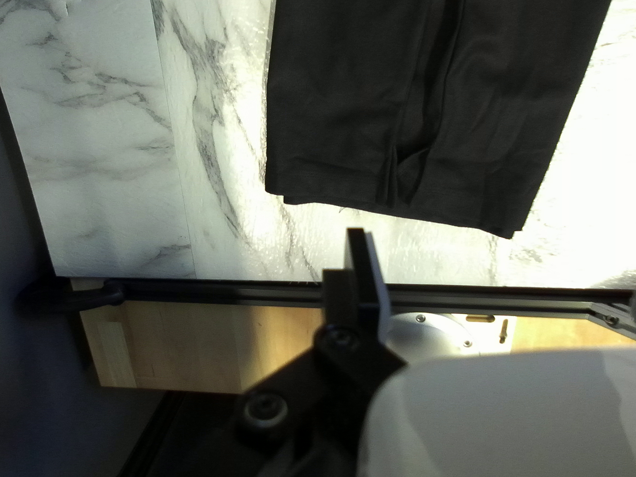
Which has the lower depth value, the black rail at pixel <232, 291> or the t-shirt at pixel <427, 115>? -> The t-shirt
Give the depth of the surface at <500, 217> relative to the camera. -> 42.3 centimetres
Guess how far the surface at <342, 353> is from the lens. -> 10.2 centimetres
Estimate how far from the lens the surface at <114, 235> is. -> 48.8 centimetres
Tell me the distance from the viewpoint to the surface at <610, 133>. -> 40.0 centimetres
